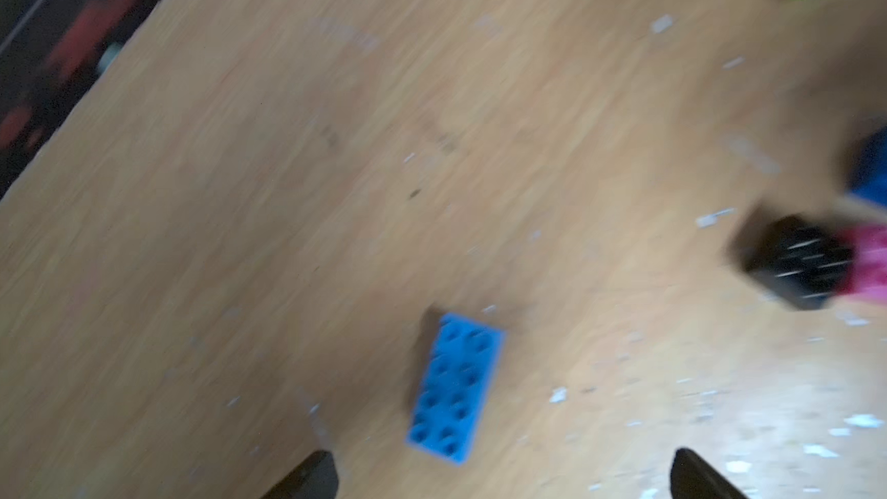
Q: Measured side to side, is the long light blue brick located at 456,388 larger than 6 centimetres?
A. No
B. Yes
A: A
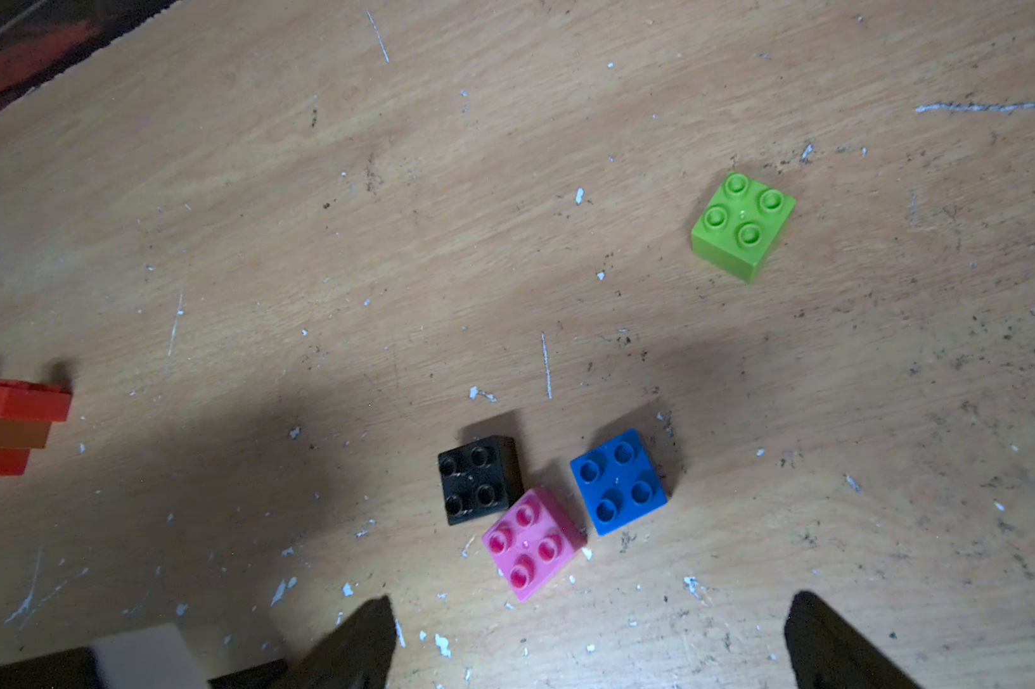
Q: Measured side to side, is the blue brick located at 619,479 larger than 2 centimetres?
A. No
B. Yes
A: B
